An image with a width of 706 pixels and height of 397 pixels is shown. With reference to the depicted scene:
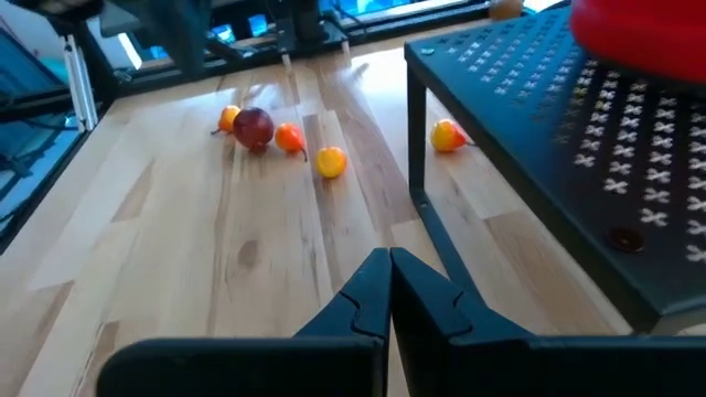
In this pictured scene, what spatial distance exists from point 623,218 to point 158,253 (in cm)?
34.5

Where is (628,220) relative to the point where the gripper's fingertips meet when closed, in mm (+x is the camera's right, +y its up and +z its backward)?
(74, 12, -2)

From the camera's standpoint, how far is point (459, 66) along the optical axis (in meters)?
0.21

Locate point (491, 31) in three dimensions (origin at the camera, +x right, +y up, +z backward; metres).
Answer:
(0.090, 0.114, -0.241)

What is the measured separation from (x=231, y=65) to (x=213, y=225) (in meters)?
0.40

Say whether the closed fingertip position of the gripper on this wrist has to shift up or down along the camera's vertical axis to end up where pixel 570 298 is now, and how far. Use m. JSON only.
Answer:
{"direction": "down", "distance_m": 0.047}

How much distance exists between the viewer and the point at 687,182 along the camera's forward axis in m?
0.12

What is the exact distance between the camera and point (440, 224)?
300mm

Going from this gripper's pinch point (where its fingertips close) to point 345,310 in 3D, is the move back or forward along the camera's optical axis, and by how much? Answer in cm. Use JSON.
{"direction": "back", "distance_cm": 4.3}

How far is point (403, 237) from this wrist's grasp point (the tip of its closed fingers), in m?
0.19

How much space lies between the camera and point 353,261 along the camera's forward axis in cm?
28.6

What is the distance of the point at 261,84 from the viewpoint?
579 mm

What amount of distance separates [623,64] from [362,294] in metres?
0.17

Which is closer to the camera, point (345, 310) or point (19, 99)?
point (345, 310)

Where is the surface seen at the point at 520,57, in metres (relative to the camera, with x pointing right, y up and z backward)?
(0.095, 0.083, -0.208)

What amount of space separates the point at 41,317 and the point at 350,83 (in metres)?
0.44

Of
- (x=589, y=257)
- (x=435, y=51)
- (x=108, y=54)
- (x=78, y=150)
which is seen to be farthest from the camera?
(x=108, y=54)

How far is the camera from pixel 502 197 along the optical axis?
0.32 m

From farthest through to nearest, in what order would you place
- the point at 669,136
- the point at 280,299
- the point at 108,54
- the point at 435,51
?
the point at 108,54 → the point at 280,299 → the point at 435,51 → the point at 669,136

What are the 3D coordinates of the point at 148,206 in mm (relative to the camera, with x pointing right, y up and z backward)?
(-225, -8, -380)

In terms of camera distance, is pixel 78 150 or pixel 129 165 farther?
pixel 78 150

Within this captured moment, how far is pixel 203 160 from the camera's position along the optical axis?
1.416 ft

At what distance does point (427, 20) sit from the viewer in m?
0.65

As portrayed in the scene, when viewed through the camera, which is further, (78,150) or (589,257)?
(78,150)

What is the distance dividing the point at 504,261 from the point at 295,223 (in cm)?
18.1

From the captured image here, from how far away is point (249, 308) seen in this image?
0.880 feet

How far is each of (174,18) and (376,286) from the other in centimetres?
25.2
